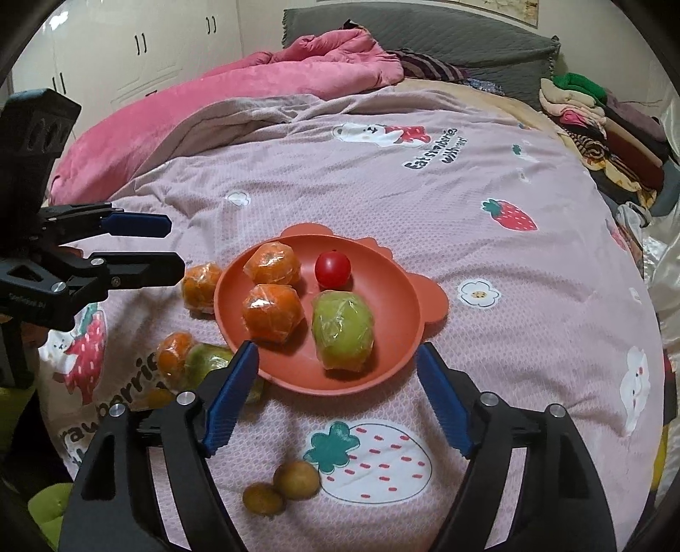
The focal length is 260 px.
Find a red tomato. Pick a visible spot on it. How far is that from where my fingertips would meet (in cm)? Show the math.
Where the fingertips would meet: pixel (339, 351), depth ≈ 12.9 cm
Red tomato: pixel (332, 268), depth ≈ 20.1 cm
Forward = object depth − fingertip depth = 20.1 − 12.9 = 7.2 cm
Right of the fingertips ≈ -0.4 cm
Down from the fingertips ≈ -4.5 cm
Distance = √(forward² + right² + down²) = √(7.2² + (-0.4)² + (-4.5)²) = 8.5 cm
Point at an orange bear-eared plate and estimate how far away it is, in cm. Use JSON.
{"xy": [395, 272], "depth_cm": 19.2}
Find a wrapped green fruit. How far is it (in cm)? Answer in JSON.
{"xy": [342, 331], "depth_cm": 13.9}
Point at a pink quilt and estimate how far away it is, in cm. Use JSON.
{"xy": [272, 72], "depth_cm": 46.2}
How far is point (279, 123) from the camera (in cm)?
43.3
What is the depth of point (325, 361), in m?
0.14
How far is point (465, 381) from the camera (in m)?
0.08
